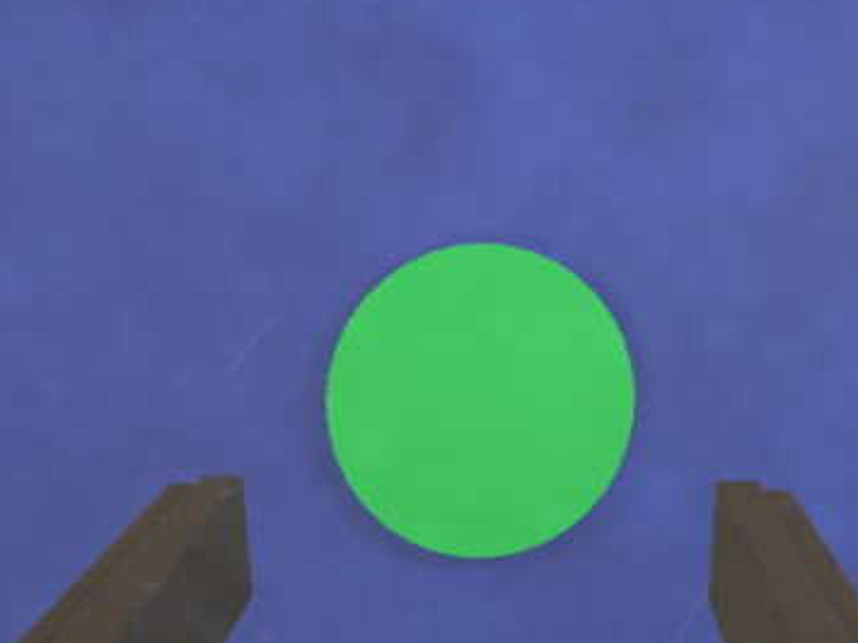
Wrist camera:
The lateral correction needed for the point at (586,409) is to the right.
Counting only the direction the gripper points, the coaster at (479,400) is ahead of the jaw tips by 9.5 cm.
